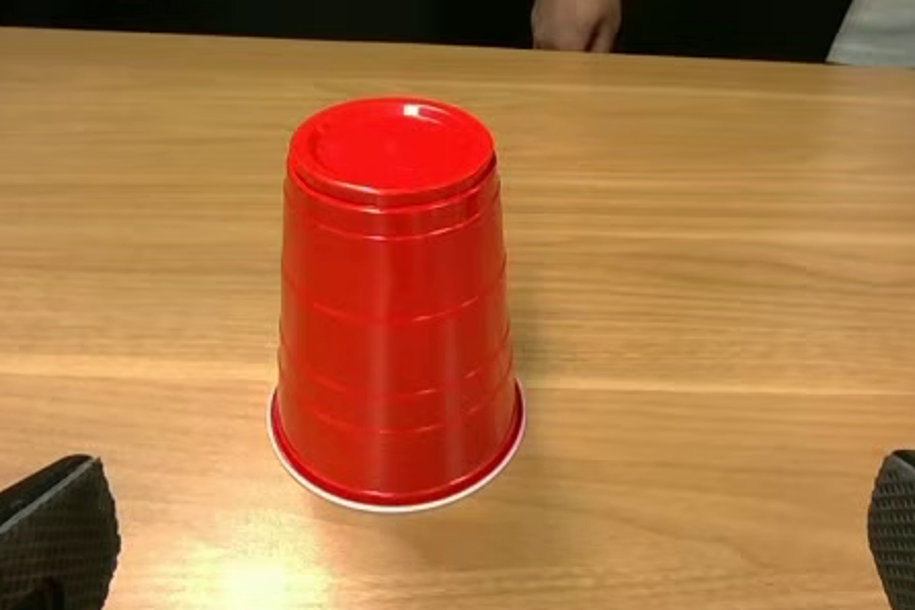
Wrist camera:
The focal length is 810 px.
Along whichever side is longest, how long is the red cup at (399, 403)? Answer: around 135 millimetres
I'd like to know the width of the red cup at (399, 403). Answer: Around 69 millimetres across.
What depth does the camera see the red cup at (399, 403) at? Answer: I'd say 248 millimetres.
